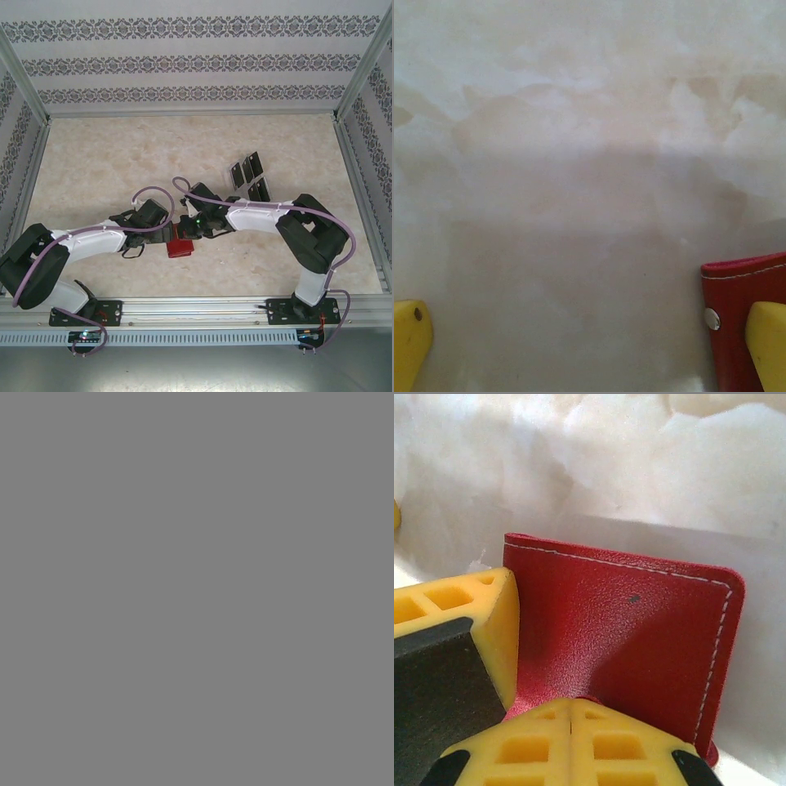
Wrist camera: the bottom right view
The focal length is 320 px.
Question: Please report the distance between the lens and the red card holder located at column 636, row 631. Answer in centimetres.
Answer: 8.5

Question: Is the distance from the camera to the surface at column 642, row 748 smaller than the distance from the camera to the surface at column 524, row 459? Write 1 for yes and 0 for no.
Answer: 1

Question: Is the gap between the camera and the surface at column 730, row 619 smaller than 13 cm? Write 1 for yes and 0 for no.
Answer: 1

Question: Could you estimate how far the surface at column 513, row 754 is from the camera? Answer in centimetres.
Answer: 7.1

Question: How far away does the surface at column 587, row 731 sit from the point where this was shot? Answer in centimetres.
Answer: 7.0

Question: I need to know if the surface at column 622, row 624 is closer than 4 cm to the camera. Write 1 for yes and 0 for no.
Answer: 0

